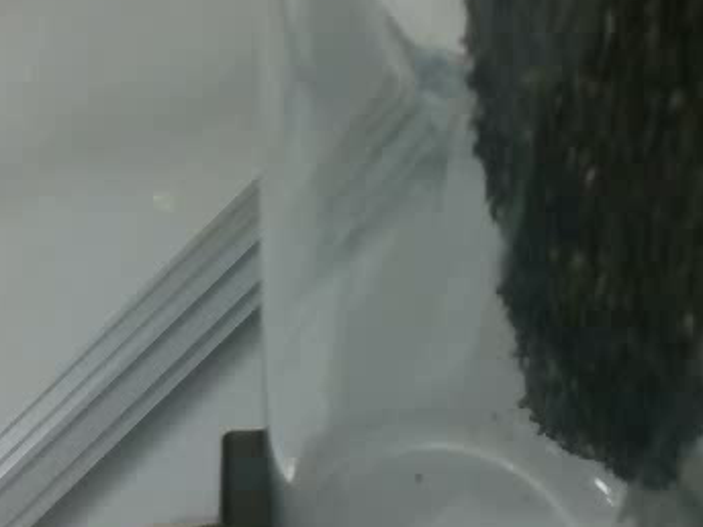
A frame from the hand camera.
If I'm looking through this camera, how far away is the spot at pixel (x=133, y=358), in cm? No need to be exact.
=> 93 centimetres.
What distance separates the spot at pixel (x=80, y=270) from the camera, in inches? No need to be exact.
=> 46 inches.
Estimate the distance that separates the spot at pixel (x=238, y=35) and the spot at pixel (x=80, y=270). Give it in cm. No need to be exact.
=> 31 centimetres.
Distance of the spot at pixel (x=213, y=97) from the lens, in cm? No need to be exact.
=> 123 centimetres.
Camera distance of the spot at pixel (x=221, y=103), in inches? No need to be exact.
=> 48 inches.
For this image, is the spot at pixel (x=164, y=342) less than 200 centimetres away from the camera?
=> Yes.
